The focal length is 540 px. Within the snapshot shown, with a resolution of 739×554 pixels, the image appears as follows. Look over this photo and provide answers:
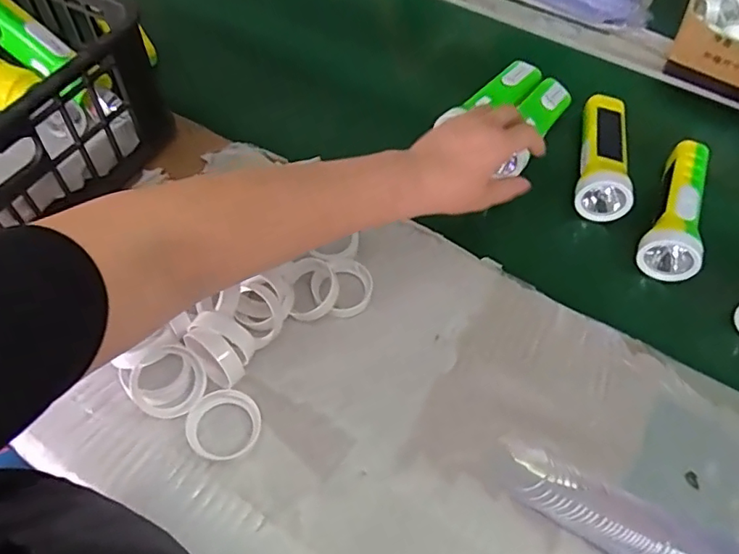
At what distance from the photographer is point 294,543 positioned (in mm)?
365

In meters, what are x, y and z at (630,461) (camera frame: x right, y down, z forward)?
(0.194, 0.137, 0.401)

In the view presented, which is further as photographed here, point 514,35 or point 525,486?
point 514,35

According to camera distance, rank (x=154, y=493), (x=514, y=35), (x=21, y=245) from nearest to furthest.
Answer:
(x=21, y=245)
(x=154, y=493)
(x=514, y=35)

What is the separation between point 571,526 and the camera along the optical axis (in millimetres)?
380

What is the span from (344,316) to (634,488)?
0.255 meters

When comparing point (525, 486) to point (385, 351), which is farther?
point (385, 351)

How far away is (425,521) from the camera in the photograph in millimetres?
381

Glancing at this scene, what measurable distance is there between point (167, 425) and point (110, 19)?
334mm

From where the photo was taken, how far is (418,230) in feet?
1.704

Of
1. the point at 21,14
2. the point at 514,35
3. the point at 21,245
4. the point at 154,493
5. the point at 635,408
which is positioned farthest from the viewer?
the point at 514,35

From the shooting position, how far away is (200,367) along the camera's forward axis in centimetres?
41.5

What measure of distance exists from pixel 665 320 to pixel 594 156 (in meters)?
0.172

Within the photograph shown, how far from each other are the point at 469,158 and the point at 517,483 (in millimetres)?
246

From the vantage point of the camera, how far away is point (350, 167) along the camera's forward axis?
1.298 ft

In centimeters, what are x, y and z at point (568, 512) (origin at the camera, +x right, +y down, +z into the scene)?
(14.1, 16.7, 38.2)

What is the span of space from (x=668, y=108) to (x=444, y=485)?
550 millimetres

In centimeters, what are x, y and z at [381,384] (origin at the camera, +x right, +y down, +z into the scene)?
(0.9, 8.7, 43.4)

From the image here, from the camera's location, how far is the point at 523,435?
0.412 m

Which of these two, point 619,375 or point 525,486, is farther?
point 619,375

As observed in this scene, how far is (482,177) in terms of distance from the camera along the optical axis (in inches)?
16.60

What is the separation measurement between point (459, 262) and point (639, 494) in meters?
0.233

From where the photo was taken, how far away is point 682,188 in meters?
0.503
